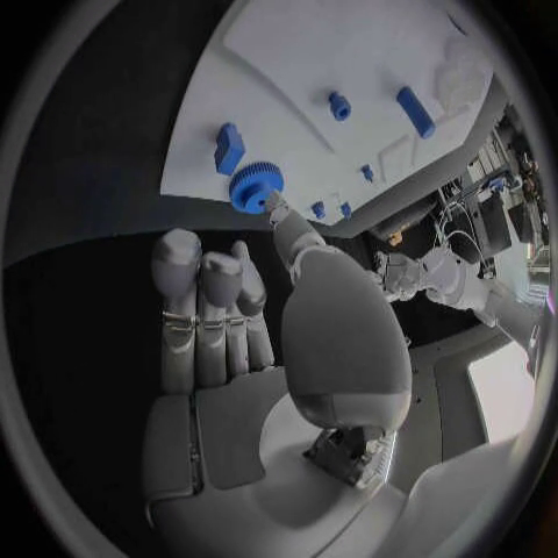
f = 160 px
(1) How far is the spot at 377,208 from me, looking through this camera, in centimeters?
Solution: 41.5 centimeters.
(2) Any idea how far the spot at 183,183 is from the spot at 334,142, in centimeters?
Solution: They're about 15.0 centimeters apart.
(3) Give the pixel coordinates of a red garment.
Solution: This photo doesn't show any red garment.
